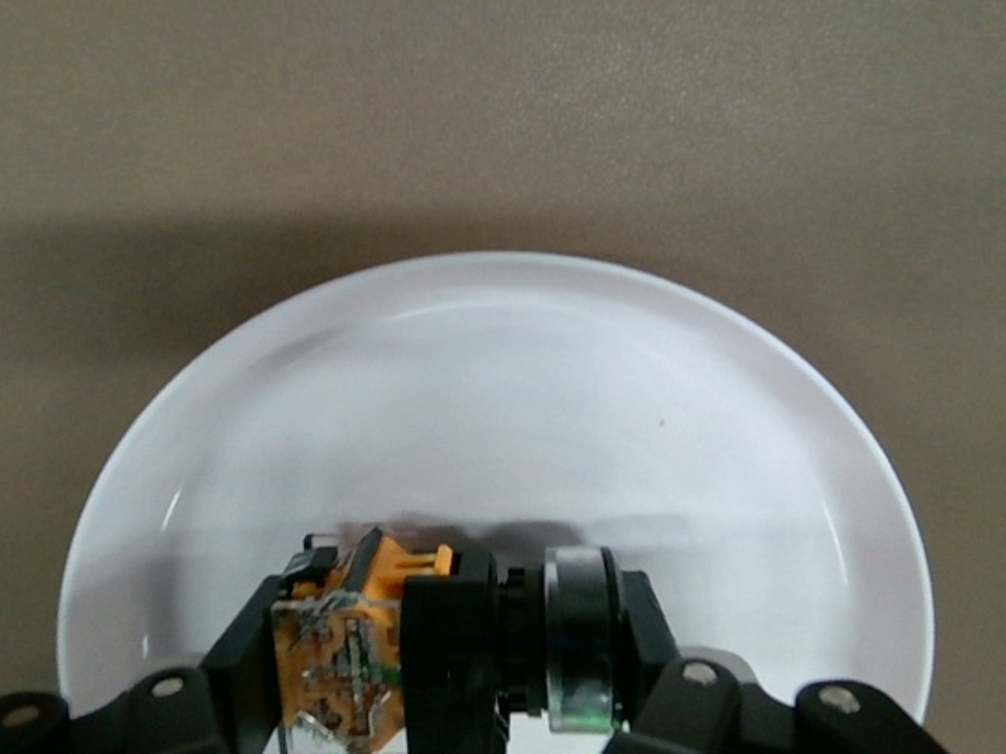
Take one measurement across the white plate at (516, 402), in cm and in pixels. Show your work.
Real span ≈ 15.7 cm
Edges: (99, 482), (900, 485)
Span in pixels = √((900 - 99)² + (485 - 482)²) = 801 px
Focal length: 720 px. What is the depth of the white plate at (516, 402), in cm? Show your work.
Depth = focal length · real span / span in pixels = 720 · 15.7 / 801 = 14.1 cm
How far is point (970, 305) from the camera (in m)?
0.15
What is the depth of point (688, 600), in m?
0.16
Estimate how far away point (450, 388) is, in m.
0.15
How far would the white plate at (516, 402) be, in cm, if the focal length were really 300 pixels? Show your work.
Depth = focal length · real span / span in pixels = 300 · 15.7 / 801 = 5.9 cm
